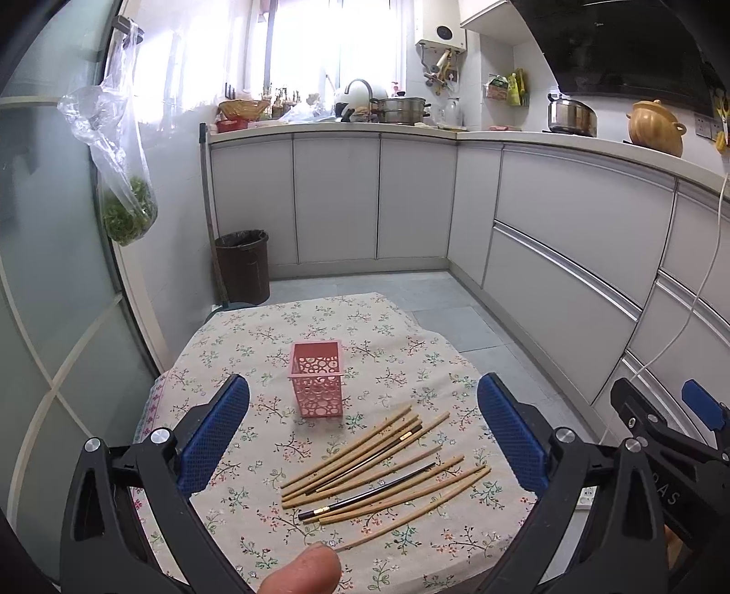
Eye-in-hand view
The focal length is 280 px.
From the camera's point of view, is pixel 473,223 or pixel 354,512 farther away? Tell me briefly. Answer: The more distant is pixel 473,223.
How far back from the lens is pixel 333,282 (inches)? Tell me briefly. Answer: Estimated at 56.4 in.
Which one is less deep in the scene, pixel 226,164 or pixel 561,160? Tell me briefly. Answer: Pixel 561,160 is nearer.
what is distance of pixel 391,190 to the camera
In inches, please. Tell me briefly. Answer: Pixel 391,190 sits about 51.1 in away.
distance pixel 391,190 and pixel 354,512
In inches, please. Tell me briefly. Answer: The distance is about 51.2 in.
